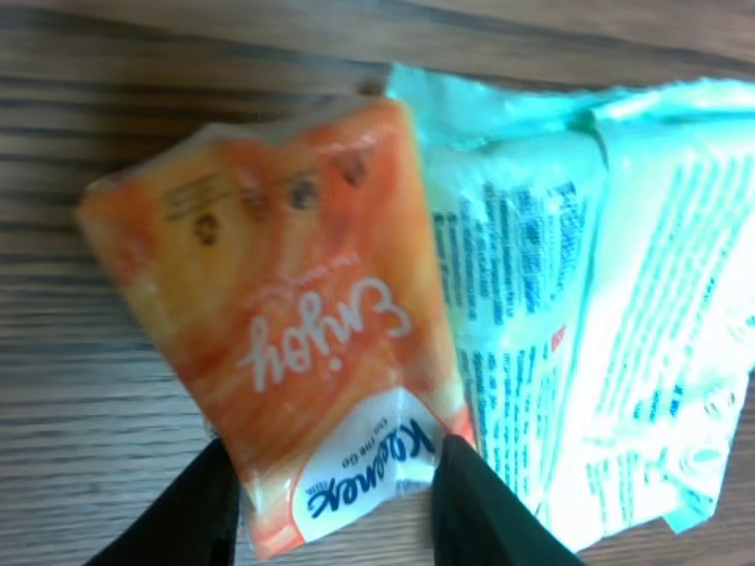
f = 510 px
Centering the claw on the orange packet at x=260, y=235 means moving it 9 mm left and 46 mm up.
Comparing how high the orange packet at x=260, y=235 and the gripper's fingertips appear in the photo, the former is higher.
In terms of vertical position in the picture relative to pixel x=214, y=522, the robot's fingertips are further up.
